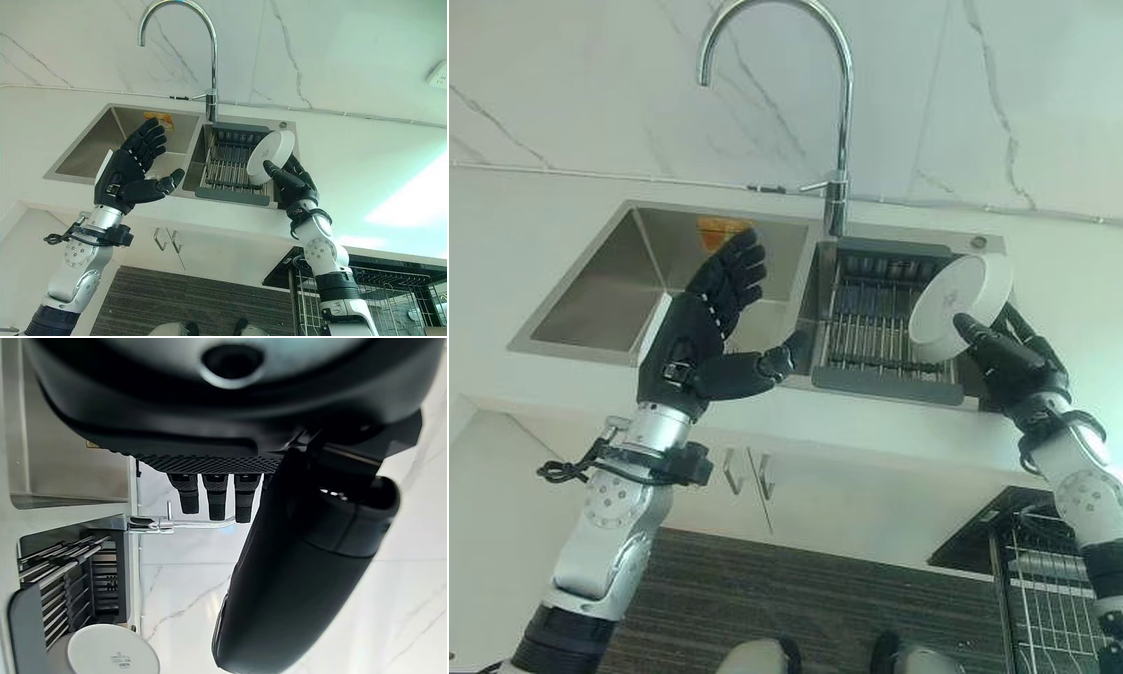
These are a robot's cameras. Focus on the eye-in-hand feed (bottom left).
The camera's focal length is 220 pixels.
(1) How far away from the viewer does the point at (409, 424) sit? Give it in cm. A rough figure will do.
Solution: Approximately 6 cm.
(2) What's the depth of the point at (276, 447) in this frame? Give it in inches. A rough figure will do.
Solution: Approximately 3 in.
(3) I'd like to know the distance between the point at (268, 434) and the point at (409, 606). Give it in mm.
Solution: That's roughly 858 mm.
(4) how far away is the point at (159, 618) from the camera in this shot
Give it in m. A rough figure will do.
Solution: Looks like 0.64 m.
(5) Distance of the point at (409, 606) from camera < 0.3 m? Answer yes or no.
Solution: No.
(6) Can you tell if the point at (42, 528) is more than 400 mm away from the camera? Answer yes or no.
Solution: No.
